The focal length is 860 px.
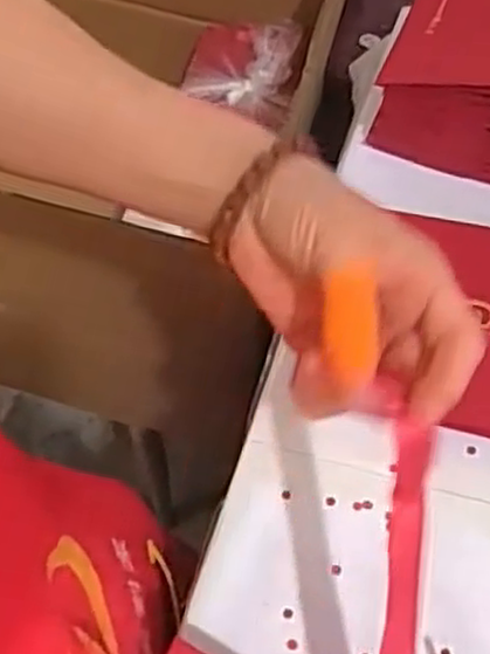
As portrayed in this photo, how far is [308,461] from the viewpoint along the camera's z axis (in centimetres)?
46.9

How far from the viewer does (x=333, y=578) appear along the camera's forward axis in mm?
438

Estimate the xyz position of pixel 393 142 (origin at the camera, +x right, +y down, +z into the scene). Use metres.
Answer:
(0.100, -0.125, 0.574)

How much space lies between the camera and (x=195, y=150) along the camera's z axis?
1.102 ft

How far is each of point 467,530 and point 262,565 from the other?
0.11 m

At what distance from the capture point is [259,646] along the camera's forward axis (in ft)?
1.38

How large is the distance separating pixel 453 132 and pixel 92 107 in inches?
11.62

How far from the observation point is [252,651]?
0.42 metres

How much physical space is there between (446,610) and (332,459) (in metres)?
0.10

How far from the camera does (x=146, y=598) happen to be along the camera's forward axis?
1.474 feet

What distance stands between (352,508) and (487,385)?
99mm

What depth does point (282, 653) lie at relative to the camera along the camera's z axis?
0.42 metres

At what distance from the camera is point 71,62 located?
0.33 m

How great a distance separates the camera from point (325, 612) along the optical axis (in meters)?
0.43

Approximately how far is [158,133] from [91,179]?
3.8 cm

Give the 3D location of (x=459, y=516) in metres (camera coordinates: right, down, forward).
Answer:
(0.113, 0.100, 0.455)

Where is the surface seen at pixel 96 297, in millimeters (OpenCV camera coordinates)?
(-113, -23, 650)
